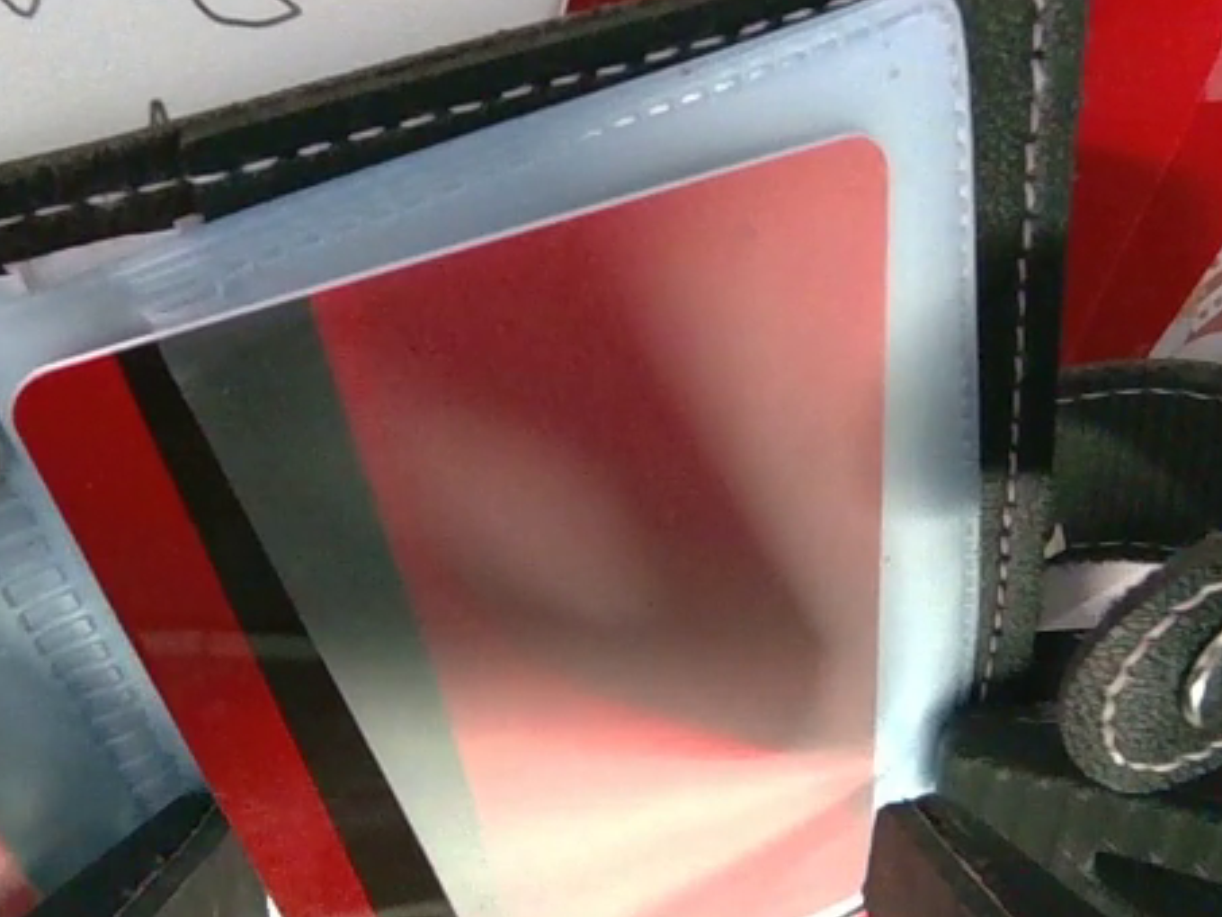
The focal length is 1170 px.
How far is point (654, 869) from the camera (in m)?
0.10
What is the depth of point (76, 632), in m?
0.07
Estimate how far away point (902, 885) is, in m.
0.09
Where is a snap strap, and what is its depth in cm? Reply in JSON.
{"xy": [1185, 435], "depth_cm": 9.6}
